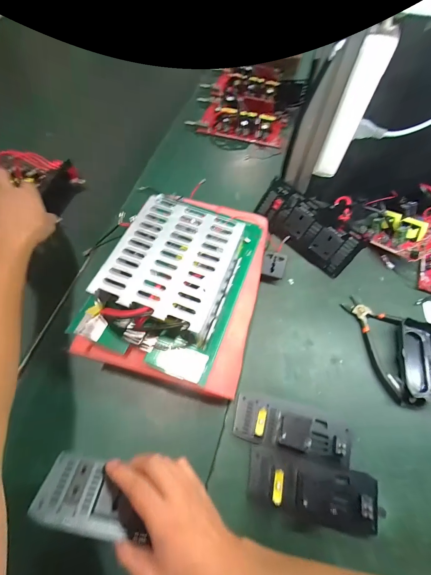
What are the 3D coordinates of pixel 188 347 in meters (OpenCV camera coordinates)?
(-0.033, 0.073, 0.328)

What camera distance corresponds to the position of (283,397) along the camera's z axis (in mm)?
357

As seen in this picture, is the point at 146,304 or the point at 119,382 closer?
the point at 146,304

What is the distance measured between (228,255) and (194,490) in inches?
10.26

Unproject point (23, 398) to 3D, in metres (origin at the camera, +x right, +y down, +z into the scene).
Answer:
(-0.244, 0.141, 0.344)

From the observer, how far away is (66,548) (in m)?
0.290

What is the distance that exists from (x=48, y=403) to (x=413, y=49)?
0.670m

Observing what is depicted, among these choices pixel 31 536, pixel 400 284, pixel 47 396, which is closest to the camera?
pixel 31 536

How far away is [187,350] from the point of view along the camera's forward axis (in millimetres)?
326

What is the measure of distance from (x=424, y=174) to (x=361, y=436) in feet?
1.469

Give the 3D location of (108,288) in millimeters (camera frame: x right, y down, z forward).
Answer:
(-121, 2, 306)

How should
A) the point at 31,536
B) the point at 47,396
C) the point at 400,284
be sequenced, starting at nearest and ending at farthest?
1. the point at 31,536
2. the point at 47,396
3. the point at 400,284

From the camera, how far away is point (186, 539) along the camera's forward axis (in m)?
0.245

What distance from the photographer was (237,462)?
12.61 inches

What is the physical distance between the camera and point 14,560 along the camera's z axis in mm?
265

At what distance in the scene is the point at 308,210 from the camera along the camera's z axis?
0.452 metres

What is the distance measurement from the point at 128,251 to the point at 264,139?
467mm

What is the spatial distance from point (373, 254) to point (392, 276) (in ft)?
0.152

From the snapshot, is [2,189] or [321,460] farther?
[2,189]

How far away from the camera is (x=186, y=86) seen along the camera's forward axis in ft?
2.634

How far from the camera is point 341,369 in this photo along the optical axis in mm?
376

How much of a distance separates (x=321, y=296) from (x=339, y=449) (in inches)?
8.38

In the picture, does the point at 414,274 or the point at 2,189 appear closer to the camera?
the point at 2,189
